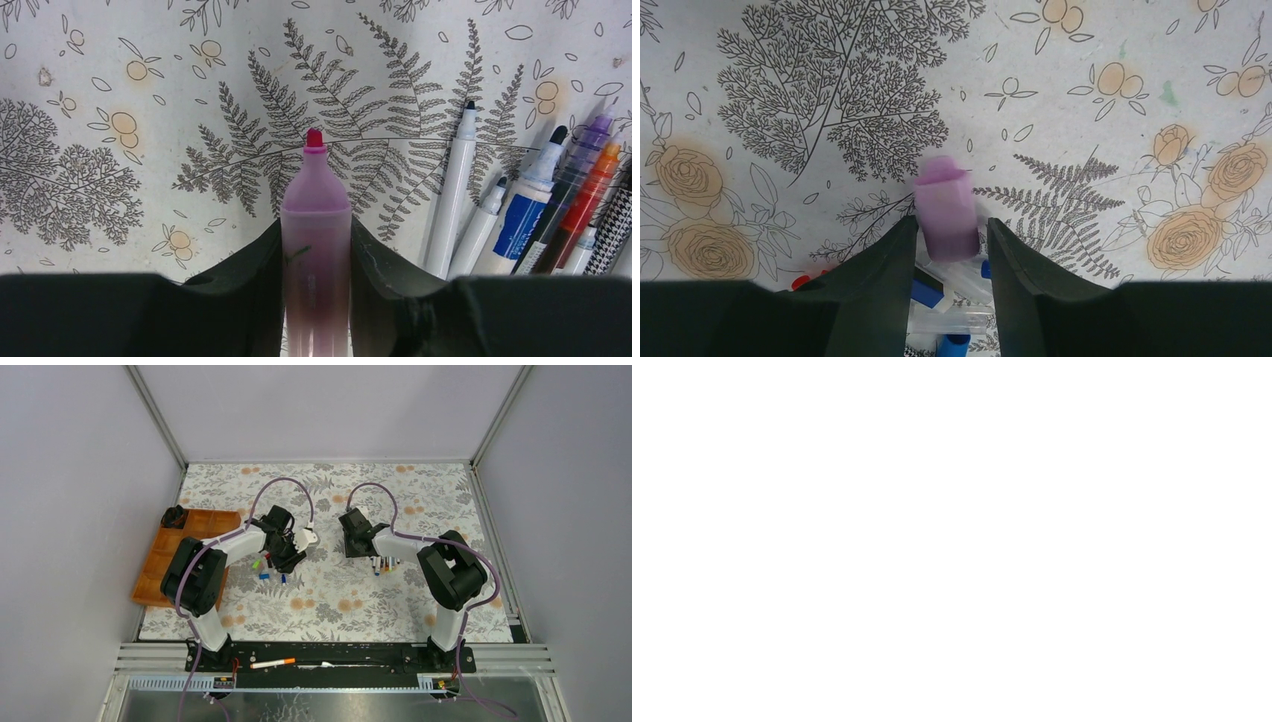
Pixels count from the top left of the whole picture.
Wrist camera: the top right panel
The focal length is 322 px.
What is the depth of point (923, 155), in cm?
13.8
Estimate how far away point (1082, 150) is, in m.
0.142
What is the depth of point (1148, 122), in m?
0.138
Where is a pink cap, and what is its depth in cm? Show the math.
Position in the image: (944, 211)
Edge pixels: (938, 156), (954, 261)
Size in the image = √((954 - 938)² + (261 - 156)²) = 106 px
True size ≈ 4.8 cm
Depth = focal length · true size / size in the image = 322 · 4.8 / 106 = 14.6 cm
